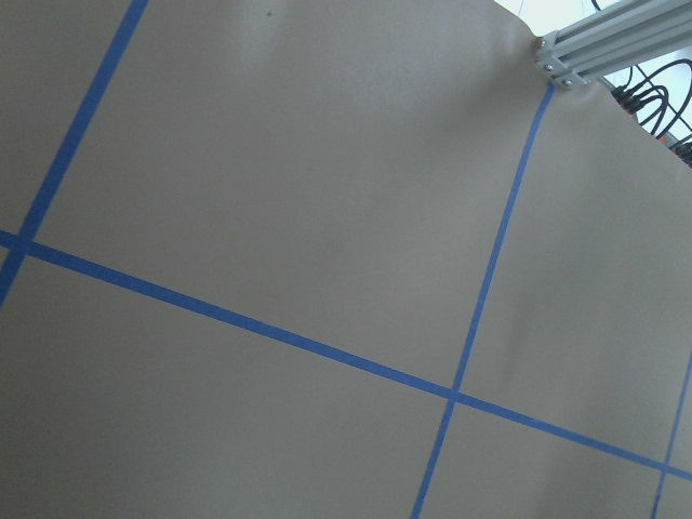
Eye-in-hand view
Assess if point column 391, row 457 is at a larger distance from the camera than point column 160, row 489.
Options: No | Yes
Yes
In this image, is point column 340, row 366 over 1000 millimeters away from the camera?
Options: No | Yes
No
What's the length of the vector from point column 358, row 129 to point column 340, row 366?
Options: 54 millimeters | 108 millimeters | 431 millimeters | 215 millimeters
215 millimeters
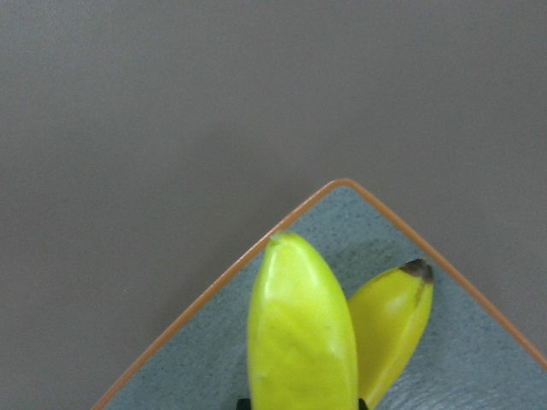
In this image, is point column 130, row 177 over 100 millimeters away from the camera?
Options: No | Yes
Yes
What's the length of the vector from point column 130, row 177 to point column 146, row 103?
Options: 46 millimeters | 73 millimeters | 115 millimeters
46 millimeters
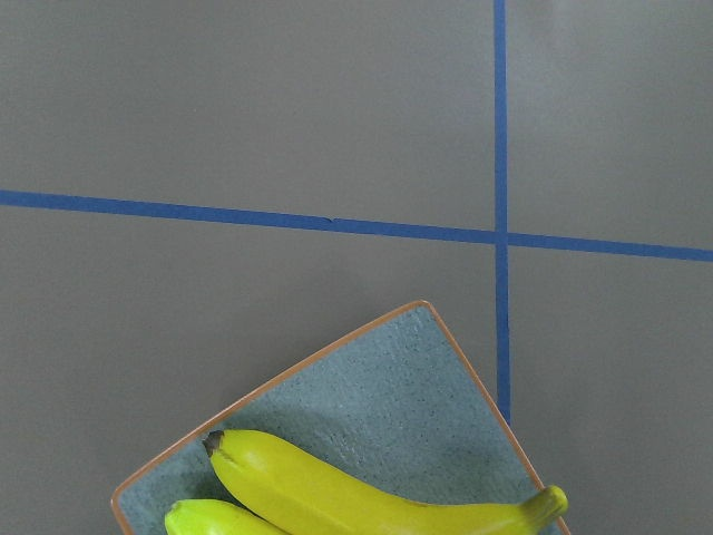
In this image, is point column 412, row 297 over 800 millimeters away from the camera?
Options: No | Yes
No
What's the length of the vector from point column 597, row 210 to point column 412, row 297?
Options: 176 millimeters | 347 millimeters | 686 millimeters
176 millimeters
